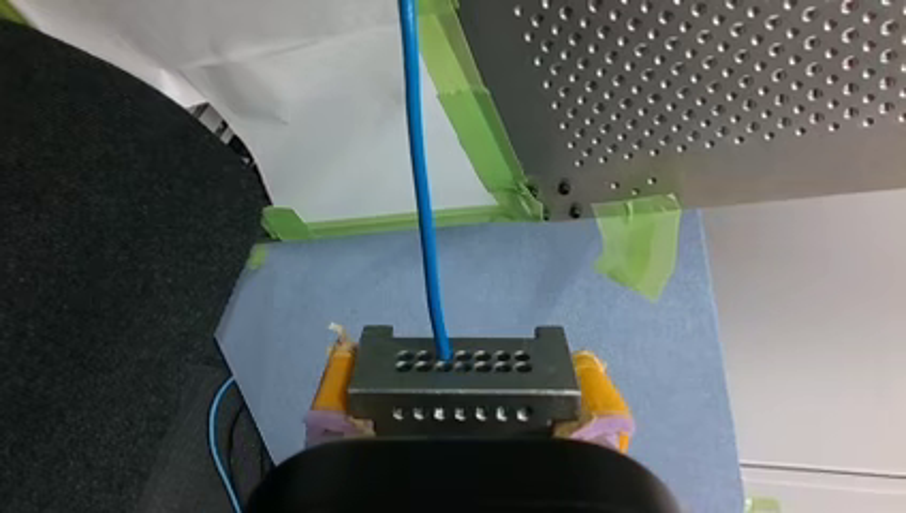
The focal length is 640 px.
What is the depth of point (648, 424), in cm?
80.2
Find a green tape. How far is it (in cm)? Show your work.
Pixel: (637, 221)
Endpoints: (605, 249), (675, 247)
Apparent size = √((675 − 605)² + (249 − 247)²) = 70 px
Real size ≈ 6.1 cm
Depth = focal length × real size / apparent size = 640 × 6.1 / 70 = 55.8 cm
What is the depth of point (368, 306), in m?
0.829
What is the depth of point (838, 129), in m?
0.441
